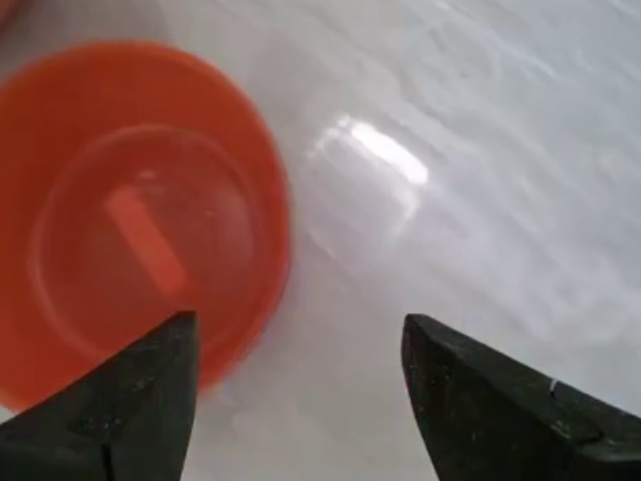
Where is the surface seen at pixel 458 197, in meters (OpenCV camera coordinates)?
(0.050, -0.016, 0.201)

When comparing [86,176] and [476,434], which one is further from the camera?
[86,176]

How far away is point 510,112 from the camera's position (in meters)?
0.204

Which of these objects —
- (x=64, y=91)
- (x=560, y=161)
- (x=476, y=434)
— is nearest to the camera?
(x=476, y=434)

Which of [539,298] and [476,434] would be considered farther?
[539,298]

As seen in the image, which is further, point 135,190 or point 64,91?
point 135,190

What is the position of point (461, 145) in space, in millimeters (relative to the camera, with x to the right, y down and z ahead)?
(51, -35, 203)

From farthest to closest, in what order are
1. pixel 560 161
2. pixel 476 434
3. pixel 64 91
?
pixel 560 161 > pixel 64 91 > pixel 476 434

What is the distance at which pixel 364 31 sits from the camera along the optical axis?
8.36 inches

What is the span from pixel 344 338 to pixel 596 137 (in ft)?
0.379

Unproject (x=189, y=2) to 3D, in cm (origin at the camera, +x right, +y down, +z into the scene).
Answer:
(-5.7, -10.2, 21.9)

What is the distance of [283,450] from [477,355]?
12.7 cm

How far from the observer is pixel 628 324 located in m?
0.192

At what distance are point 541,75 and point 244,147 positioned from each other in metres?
0.113

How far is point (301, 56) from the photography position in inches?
8.36

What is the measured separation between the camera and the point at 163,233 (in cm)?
20.1

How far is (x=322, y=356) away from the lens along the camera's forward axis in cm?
19.5

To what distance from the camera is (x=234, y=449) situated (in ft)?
0.630

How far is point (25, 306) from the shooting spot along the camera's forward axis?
7.40 inches

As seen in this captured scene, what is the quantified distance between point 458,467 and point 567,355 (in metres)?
0.122

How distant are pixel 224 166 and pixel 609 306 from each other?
14.5cm

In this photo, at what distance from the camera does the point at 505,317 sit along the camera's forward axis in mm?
194

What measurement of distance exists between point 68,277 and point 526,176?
0.178 m
